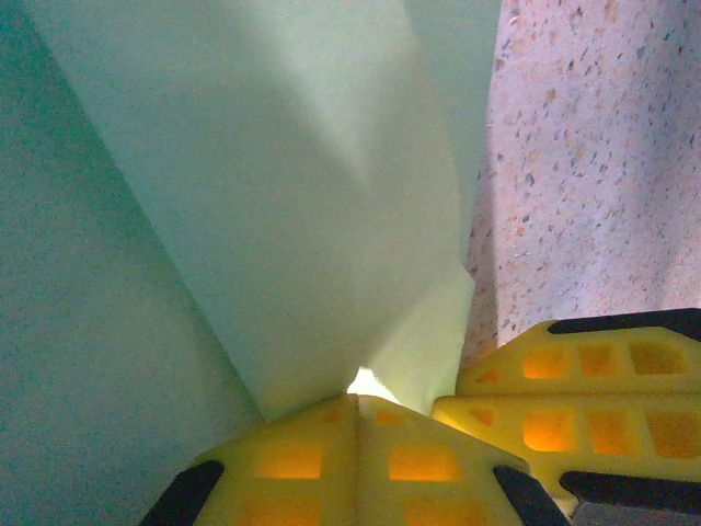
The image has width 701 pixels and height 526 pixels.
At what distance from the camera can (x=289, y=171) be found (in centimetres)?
6.2

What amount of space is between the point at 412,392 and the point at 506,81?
0.073m

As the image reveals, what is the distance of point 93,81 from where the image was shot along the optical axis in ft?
0.148

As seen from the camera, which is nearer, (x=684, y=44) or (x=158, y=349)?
(x=158, y=349)

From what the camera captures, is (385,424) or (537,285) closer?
(385,424)

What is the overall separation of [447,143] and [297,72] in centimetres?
3.5

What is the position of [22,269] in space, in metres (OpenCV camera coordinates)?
(-0.037, 0.001, 0.048)

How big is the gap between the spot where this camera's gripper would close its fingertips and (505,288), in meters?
0.054

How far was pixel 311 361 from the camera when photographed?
79 millimetres

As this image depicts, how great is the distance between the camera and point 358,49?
0.062 meters

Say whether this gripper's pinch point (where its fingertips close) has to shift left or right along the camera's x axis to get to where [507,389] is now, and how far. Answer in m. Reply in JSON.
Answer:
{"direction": "right", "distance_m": 0.038}

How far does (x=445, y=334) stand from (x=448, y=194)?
0.035m

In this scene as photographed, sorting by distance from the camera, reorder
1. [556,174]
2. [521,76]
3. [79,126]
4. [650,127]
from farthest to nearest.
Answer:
[650,127], [556,174], [521,76], [79,126]

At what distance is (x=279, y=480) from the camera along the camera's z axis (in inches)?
2.37

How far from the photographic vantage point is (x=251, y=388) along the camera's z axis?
7.3cm

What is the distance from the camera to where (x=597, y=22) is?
9.9 centimetres

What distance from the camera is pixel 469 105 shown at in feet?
0.267

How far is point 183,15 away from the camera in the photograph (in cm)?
4.8

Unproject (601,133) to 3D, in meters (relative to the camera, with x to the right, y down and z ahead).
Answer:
(0.071, -0.036, 0.119)

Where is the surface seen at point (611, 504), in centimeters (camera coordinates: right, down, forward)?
(4.7, 4.4, 7.6)

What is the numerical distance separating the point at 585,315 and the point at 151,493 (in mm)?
154

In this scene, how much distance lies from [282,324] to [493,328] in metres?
0.072

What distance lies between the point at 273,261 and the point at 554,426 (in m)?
0.075

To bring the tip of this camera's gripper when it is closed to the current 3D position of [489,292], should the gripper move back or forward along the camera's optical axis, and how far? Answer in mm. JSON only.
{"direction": "forward", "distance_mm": 19}

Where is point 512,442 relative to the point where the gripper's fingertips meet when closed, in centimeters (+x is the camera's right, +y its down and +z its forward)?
(3.4, 0.5, 0.0)

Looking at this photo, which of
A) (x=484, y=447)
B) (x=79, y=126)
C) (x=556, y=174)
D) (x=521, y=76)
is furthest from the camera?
(x=556, y=174)

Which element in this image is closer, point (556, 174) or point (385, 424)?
point (385, 424)
